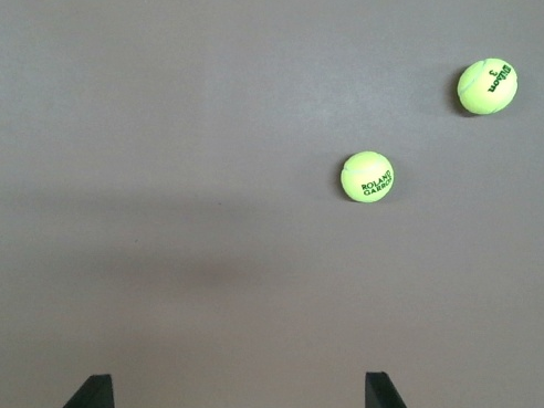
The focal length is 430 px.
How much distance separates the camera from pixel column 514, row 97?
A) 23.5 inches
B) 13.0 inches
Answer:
A)
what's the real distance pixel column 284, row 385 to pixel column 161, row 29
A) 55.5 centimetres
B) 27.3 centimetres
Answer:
A)
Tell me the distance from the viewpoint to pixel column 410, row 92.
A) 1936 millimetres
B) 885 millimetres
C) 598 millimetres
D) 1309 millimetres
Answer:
C)
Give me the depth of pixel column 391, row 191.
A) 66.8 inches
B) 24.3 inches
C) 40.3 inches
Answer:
B)
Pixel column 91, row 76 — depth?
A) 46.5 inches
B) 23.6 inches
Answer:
B)
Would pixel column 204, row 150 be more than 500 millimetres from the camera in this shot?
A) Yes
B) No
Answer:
A)
